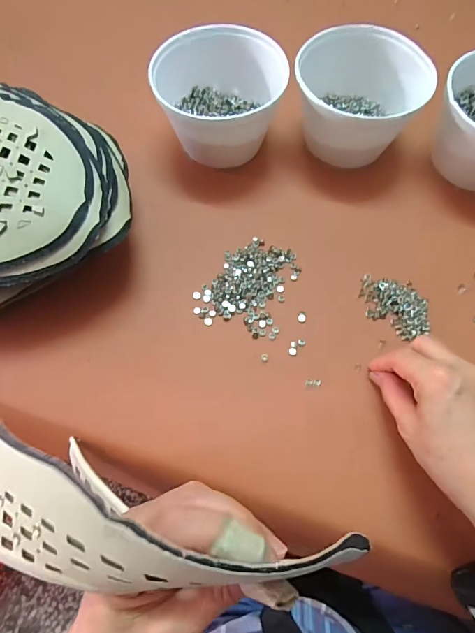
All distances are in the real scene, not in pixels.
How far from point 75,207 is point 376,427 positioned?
0.291 metres

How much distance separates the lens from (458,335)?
364mm

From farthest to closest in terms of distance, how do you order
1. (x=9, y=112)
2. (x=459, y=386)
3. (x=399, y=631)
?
(x=399, y=631)
(x=9, y=112)
(x=459, y=386)

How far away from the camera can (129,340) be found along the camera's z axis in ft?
1.166

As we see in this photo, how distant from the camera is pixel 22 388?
1.103ft

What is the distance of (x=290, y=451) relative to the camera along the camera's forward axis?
33.4 centimetres

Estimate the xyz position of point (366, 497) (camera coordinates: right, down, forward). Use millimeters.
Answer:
(102, 142, 318)

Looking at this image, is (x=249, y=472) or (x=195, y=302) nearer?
(x=249, y=472)

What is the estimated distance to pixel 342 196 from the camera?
42.4 cm

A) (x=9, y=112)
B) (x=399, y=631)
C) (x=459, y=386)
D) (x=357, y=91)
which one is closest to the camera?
(x=459, y=386)

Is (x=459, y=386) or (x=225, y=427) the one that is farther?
(x=225, y=427)

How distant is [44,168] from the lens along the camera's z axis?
30.3 cm

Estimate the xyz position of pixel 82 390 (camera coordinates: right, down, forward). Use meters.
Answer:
(-0.130, 0.062, 0.338)

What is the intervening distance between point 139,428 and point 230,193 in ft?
0.818

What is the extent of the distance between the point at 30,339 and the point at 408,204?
38.6 centimetres

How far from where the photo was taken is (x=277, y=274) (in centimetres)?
38.0

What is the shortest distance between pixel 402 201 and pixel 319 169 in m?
0.095

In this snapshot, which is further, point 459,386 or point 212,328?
point 212,328

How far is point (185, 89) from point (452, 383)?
390 mm

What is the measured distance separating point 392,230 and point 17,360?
369 mm

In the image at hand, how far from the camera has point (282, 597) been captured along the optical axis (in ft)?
0.579

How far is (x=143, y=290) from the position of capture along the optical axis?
371 mm

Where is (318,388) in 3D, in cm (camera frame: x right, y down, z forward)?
(6.9, 6.1, 34.3)
